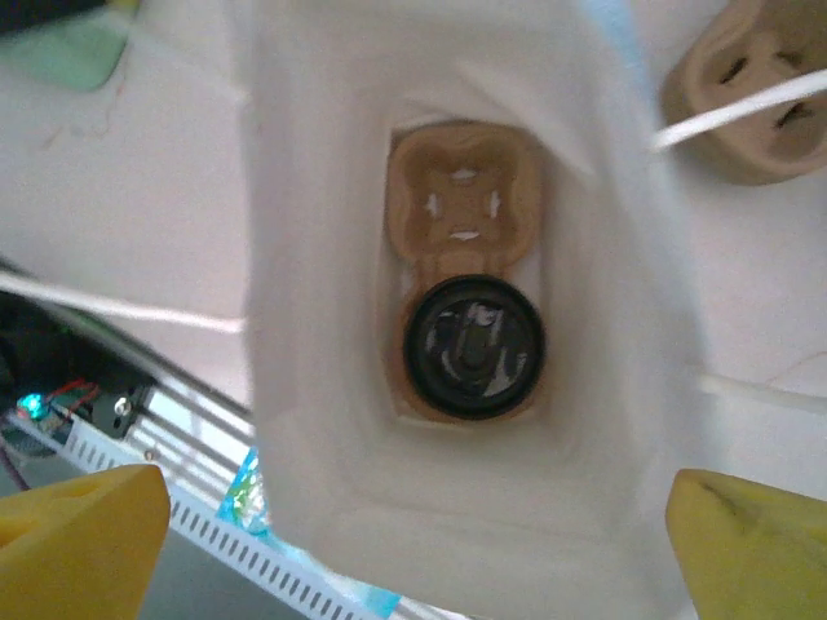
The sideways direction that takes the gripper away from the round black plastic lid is left.
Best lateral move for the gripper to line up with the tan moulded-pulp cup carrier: right.
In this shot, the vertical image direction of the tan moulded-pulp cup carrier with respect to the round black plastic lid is up.
